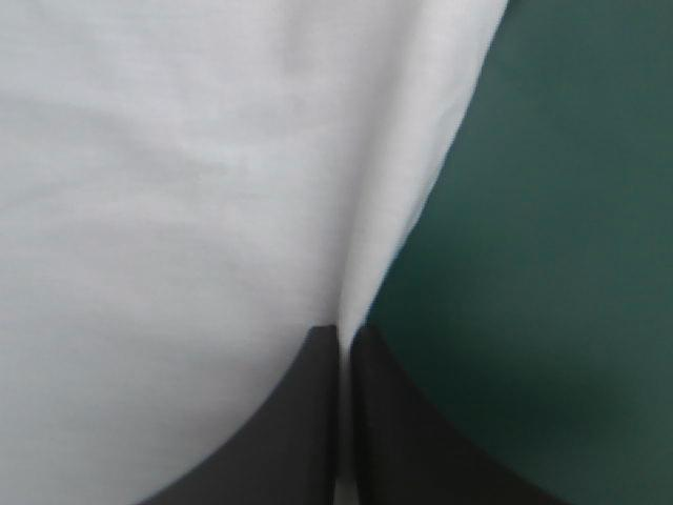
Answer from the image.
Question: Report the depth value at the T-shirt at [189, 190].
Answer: ~13.0 cm

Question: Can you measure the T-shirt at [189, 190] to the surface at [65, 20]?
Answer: ~5.5 cm

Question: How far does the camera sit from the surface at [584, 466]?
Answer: ~11.9 cm

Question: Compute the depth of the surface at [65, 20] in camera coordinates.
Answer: ~13.5 cm

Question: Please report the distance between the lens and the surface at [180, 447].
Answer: ~13.0 cm

